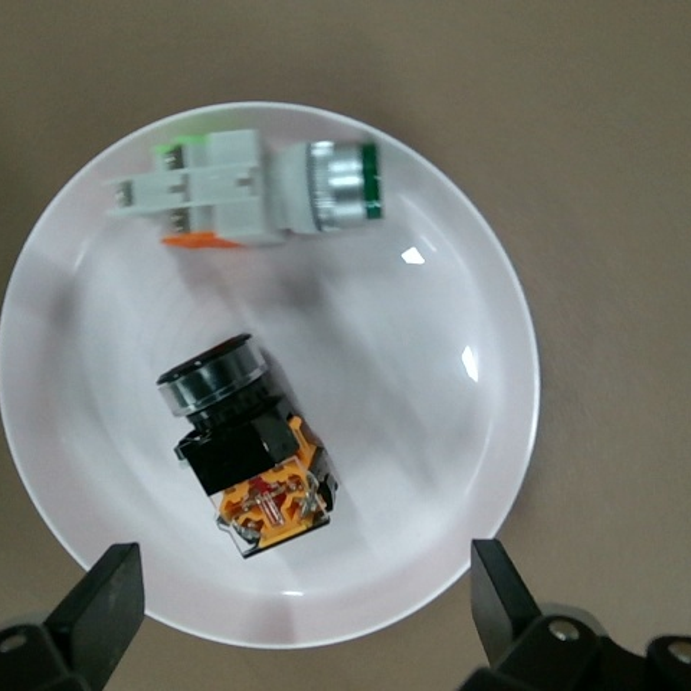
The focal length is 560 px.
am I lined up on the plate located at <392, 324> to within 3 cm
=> no
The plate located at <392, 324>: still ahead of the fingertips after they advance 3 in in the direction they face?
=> no
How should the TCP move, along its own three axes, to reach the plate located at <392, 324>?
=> right: 2.8 cm; up: 6.4 cm; forward: 3.8 cm
